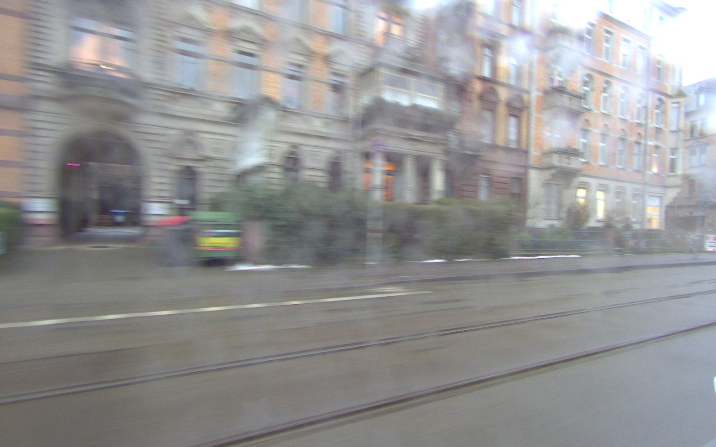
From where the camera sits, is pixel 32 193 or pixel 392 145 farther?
pixel 392 145

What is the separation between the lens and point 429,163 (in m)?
19.4

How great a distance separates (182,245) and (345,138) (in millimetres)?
10440

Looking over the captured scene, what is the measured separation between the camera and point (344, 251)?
12162 mm

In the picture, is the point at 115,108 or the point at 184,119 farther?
the point at 184,119

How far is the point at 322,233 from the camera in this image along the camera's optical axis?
1180 cm

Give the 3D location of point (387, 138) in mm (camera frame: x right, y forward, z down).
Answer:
(1339, 17711, -3663)

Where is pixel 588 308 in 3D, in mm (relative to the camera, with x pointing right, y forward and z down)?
(4026, 6901, 1432)

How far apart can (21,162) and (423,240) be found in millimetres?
13688

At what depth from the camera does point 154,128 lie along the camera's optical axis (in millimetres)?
14602

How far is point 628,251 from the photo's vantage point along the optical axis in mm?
19418

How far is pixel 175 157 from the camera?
1522 centimetres

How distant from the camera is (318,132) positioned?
18.2 meters

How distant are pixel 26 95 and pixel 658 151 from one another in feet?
141

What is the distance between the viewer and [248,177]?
1056 centimetres

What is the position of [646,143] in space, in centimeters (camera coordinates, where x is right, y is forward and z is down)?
(2426, 3332, -650)

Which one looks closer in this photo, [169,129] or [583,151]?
[169,129]

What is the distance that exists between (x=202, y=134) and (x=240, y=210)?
20.4 feet

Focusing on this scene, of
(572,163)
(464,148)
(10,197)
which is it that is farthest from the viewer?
(572,163)

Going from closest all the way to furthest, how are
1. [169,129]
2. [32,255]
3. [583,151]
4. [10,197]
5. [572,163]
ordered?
[32,255]
[10,197]
[169,129]
[572,163]
[583,151]

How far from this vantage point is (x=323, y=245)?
1152cm

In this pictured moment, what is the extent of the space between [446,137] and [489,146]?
238 inches

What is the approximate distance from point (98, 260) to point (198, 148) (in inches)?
268
